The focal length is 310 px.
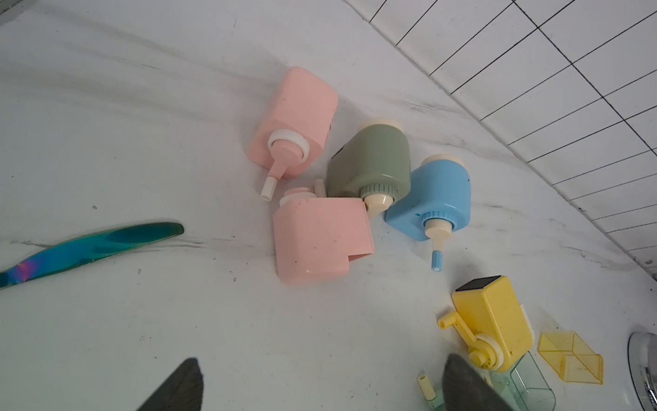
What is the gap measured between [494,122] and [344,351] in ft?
1.537

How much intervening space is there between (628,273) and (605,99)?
15.45 inches

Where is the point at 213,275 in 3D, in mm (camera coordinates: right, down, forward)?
(-94, 53, 254)

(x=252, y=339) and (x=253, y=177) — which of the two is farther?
(x=253, y=177)

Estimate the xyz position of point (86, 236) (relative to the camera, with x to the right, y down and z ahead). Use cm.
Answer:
(-17.1, 2.0, 21.2)

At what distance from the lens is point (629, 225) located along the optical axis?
2.161 ft

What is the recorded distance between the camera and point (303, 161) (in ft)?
0.898

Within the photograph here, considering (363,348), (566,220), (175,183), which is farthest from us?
(566,220)

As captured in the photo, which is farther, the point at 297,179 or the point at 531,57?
the point at 531,57

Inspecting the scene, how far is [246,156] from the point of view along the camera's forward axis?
0.295 meters

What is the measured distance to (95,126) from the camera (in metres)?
0.235

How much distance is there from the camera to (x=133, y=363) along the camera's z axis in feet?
0.692

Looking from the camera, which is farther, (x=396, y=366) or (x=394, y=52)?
(x=394, y=52)

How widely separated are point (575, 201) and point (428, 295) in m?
0.475

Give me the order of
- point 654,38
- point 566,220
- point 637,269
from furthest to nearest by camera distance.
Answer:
point 637,269 > point 566,220 > point 654,38

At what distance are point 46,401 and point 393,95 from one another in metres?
0.449

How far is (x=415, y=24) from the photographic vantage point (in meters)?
0.478

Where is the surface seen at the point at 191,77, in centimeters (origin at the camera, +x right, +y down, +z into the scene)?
(-13.2, -11.5, 29.0)

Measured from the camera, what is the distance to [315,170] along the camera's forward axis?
33.8 cm

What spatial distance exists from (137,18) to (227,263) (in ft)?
0.756

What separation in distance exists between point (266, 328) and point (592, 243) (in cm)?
66.9

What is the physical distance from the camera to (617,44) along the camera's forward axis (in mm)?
429

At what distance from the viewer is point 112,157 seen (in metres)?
0.236
